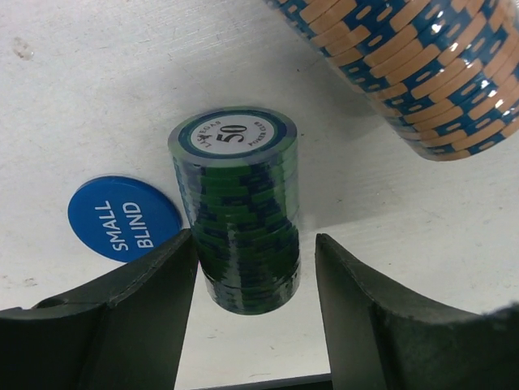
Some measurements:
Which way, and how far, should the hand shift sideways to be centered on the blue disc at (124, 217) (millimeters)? left: 58
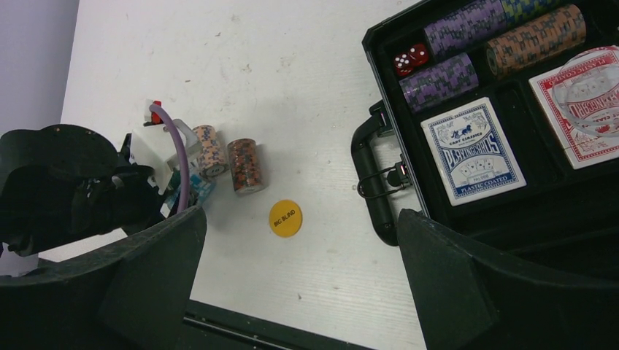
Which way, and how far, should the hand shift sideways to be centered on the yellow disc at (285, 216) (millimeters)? left: 25
